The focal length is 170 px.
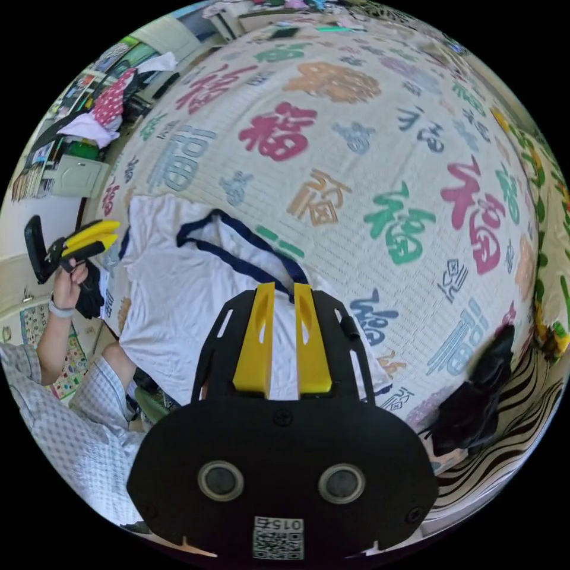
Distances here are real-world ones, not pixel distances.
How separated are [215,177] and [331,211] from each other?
7.11 inches

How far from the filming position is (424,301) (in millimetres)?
183

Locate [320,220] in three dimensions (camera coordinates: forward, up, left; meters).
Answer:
(0.193, 0.085, -0.043)

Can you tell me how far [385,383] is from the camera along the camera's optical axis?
22.0 centimetres

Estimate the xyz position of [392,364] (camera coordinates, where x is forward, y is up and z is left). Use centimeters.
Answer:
(21.1, -11.5, -16.5)

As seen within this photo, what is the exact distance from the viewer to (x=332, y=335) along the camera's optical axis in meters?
0.078

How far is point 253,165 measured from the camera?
19.5 cm

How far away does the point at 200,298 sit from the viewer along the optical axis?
0.248 metres

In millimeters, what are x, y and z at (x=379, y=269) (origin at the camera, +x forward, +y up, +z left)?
(188, 26, -117)

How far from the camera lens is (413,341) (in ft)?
0.646

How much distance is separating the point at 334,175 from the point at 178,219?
0.248m

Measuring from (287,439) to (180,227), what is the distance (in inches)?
11.77

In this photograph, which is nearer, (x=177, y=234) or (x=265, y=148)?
(x=265, y=148)

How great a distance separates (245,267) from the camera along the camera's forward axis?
0.723 feet

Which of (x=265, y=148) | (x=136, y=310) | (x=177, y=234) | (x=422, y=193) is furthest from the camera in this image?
(x=136, y=310)

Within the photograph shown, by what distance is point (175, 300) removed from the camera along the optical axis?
0.261 meters

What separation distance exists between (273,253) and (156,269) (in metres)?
0.233

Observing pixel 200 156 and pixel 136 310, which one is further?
pixel 136 310

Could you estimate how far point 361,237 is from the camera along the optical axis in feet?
0.609

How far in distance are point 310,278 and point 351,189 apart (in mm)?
126

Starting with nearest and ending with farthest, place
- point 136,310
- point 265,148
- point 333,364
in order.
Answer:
point 333,364 → point 265,148 → point 136,310
